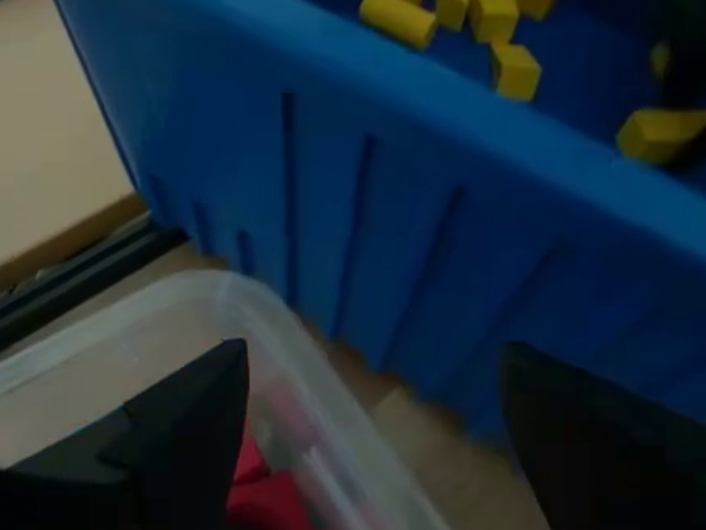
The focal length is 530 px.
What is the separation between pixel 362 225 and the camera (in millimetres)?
186

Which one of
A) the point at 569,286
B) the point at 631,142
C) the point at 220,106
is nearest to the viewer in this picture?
the point at 569,286

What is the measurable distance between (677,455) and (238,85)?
146mm

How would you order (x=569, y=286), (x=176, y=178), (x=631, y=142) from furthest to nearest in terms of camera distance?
(x=631, y=142) > (x=176, y=178) > (x=569, y=286)

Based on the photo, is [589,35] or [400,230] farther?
[589,35]

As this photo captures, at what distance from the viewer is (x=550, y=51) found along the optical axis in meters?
0.454

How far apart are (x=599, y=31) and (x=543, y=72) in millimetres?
76

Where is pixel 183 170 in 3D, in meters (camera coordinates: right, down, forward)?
(-0.080, -0.045, 0.246)

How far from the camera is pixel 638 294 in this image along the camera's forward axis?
133 mm

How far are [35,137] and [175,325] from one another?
32.9 cm

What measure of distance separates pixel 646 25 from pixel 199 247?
1.335 feet

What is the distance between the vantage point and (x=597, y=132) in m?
0.412

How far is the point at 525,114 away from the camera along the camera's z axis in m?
0.122

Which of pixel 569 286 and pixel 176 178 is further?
pixel 176 178

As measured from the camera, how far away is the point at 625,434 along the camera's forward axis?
0.230 ft

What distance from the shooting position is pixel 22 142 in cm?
41.0

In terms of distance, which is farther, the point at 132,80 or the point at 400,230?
the point at 132,80

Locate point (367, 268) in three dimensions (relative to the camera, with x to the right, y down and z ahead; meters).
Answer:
(0.005, 0.001, 0.207)

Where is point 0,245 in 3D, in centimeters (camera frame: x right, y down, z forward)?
(-24.8, -1.4, 35.8)

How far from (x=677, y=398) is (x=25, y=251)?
1.259 ft

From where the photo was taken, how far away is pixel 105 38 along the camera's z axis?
0.196 meters

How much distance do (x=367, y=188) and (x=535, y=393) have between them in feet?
0.303

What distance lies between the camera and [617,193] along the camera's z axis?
0.113m
